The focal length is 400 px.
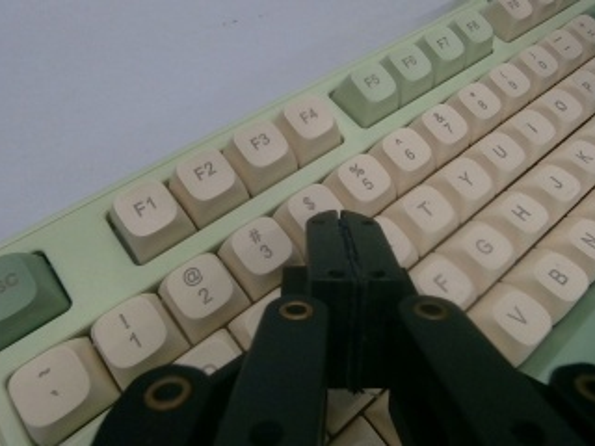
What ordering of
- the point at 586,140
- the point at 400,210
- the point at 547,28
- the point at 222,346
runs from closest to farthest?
the point at 222,346 < the point at 400,210 < the point at 586,140 < the point at 547,28

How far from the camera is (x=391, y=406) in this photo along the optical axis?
7.7 cm

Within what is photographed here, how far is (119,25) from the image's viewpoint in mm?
208

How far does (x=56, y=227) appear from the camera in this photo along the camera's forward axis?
11.1 cm

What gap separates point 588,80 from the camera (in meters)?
0.16

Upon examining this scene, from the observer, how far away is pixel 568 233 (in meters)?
0.12

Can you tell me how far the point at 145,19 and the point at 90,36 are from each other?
0.097 feet

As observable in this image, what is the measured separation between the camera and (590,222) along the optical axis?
0.406 ft

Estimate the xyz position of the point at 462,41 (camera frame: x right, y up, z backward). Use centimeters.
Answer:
(6.5, 7.2, -15.8)

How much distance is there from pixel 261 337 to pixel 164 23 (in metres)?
0.20

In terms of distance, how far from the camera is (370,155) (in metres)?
0.13

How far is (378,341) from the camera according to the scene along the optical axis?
2.92 inches

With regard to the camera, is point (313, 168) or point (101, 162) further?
point (101, 162)

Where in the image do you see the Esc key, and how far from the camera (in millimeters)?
(12, 296), 93 millimeters

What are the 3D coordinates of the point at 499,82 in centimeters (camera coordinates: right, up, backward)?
(7.4, 5.2, -14.8)

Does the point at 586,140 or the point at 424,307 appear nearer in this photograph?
the point at 424,307

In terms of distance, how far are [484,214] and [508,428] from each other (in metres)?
0.09

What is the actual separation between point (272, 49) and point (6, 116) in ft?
0.41
